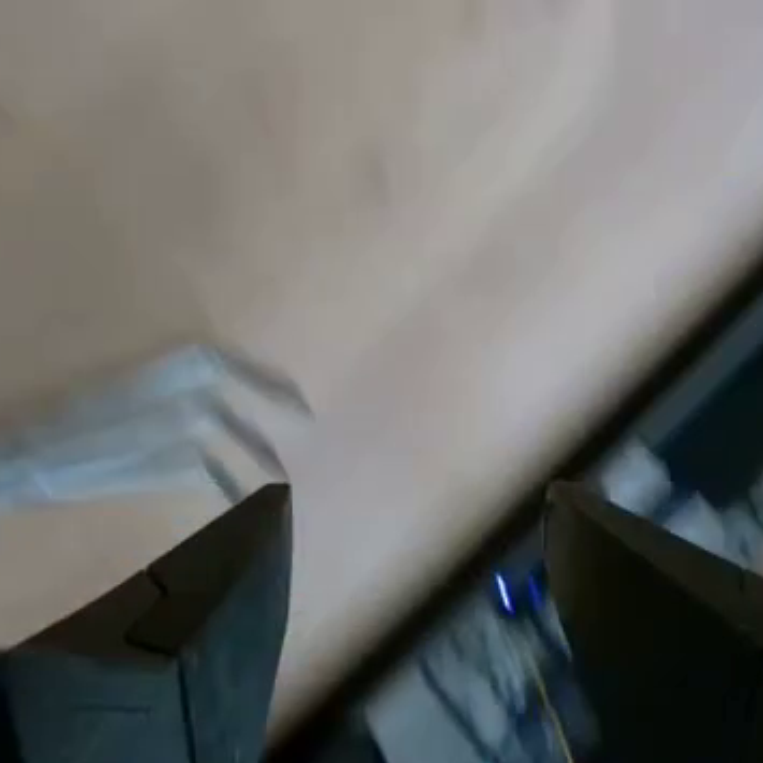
- the wooden-handled fork near (65,473) left/right of gripper: Left
- forward fingertip travel left to the wooden-handled fork near (65,473): 3.2 centimeters
